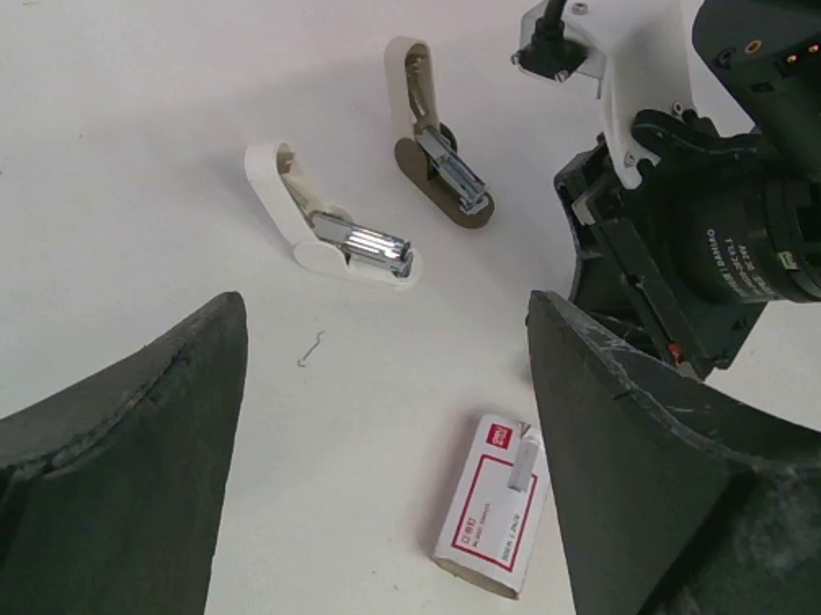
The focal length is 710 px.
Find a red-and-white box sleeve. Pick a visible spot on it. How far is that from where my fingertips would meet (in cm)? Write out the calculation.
Where the fingertips would meet: pixel (387, 311), depth ≈ 14.9 cm
Red-and-white box sleeve: pixel (495, 504), depth ≈ 29.3 cm
Forward = object depth - fingertip depth = 29.3 - 14.9 = 14.4 cm
Right of the fingertips ≈ 4.3 cm
Down from the fingertips ≈ 9.8 cm
Distance = sqrt(forward^2 + right^2 + down^2) = sqrt(14.4^2 + 4.3^2 + 9.8^2) = 17.9 cm
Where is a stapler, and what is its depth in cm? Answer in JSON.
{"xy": [327, 229], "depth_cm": 34.7}
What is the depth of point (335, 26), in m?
0.473
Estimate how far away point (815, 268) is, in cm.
22.2
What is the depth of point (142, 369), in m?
0.102
